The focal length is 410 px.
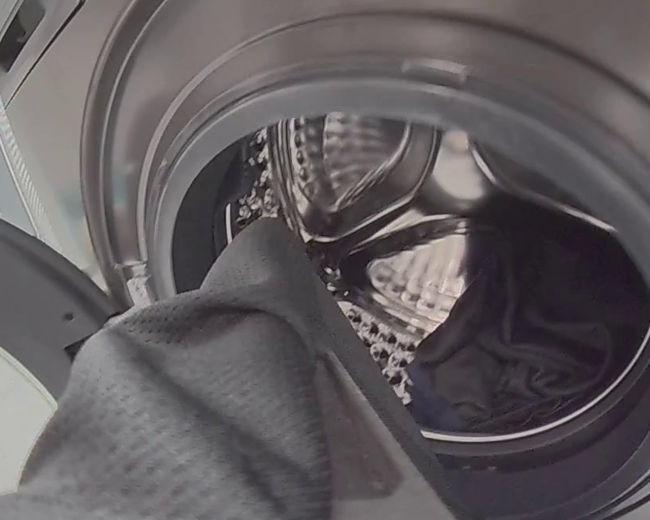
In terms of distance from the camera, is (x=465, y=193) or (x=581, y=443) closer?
(x=581, y=443)

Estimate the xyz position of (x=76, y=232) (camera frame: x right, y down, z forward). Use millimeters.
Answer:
(-214, -13, 323)

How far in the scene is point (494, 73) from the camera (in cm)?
12.3

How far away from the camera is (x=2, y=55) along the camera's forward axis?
0.807ft

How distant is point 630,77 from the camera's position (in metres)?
0.10

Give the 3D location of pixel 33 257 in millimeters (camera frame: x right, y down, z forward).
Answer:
(-211, 11, 264)

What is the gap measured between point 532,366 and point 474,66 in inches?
9.72

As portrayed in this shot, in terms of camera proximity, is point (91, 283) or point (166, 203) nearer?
point (166, 203)

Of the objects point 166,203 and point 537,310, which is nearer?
point 166,203

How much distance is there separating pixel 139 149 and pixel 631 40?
0.25 meters

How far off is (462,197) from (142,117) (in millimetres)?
351

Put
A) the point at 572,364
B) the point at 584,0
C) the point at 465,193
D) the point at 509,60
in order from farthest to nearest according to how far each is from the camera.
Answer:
the point at 465,193 > the point at 572,364 > the point at 509,60 > the point at 584,0

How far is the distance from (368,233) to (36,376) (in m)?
0.40

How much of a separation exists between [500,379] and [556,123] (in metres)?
0.24

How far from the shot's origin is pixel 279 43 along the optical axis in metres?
0.15

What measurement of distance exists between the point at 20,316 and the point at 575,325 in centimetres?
39.7

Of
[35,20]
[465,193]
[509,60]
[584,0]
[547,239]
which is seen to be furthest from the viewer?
[465,193]

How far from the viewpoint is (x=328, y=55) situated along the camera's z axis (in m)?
0.15

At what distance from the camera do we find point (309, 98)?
154mm

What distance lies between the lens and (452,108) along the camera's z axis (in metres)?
0.13

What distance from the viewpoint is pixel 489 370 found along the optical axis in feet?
1.08

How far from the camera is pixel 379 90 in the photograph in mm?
140

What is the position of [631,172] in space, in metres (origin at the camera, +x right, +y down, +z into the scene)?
(0.102, -0.022, 0.120)
